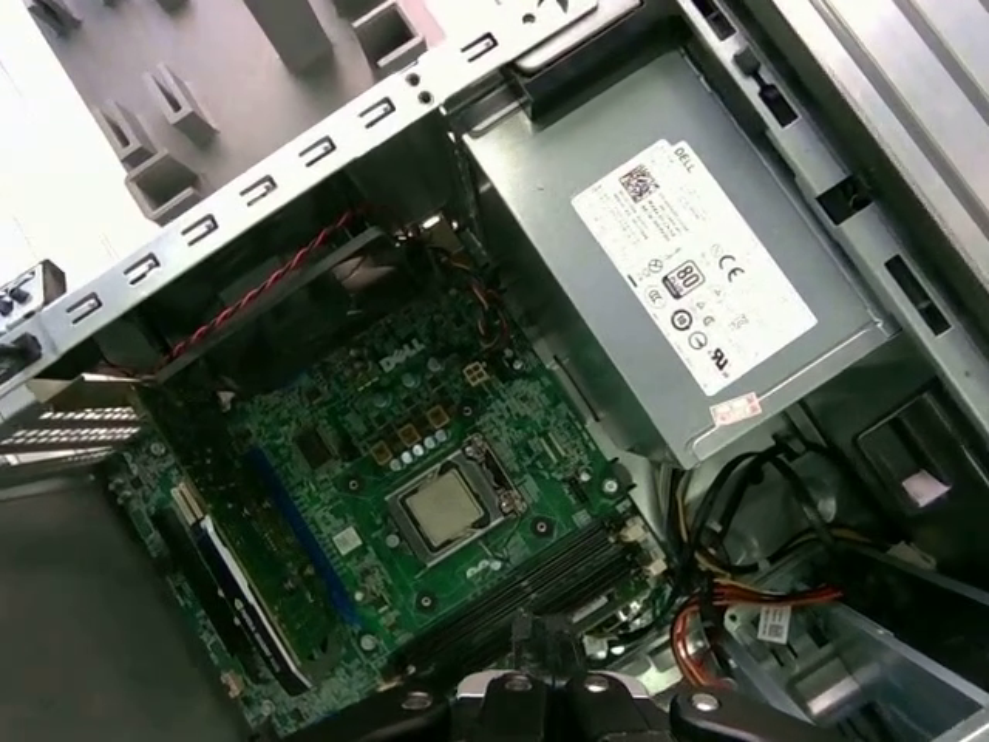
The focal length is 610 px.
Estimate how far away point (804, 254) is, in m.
0.194
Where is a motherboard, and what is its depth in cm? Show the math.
Pixel: (351, 526)
Edge pixels: (167, 578), (587, 435)
Apparent size = √((587 − 167)² + (578 − 435)²) = 444 px
Real size ≈ 24.9 cm
Depth = focal length × real size ÷ apparent size = 610 × 24.9 ÷ 444 = 34.2 cm
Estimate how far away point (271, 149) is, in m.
0.364
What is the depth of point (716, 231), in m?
0.196
